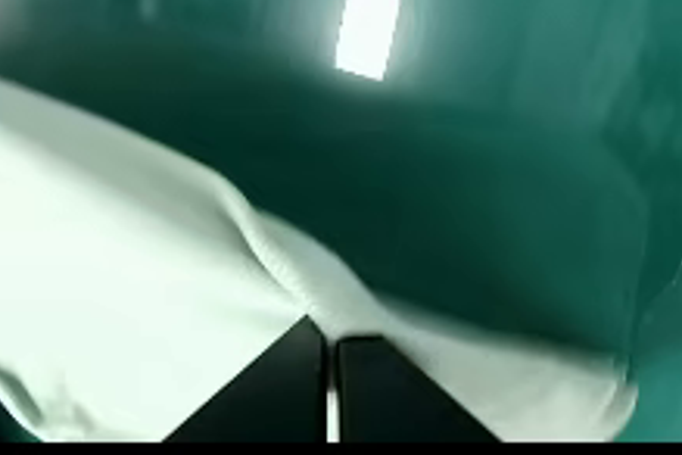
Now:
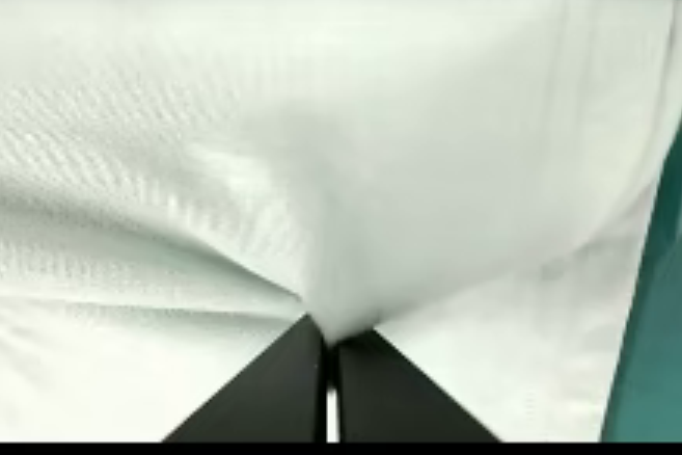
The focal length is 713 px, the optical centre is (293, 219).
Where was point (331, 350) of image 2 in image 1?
on the gripper
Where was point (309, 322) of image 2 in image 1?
on the gripper
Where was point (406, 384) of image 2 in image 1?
on the gripper
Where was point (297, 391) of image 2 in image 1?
on the gripper
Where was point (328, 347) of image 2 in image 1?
on the gripper
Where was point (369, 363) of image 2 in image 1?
on the gripper
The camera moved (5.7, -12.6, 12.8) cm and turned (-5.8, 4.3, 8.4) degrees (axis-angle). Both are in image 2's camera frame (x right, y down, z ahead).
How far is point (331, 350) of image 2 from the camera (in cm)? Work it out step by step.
In image 1: it moves with the camera, so can't triangulate
Depth by eye ≈ 14.5 cm
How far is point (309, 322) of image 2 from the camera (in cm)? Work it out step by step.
In image 1: it moves with the camera, so can't triangulate
Depth by eye ≈ 15.5 cm
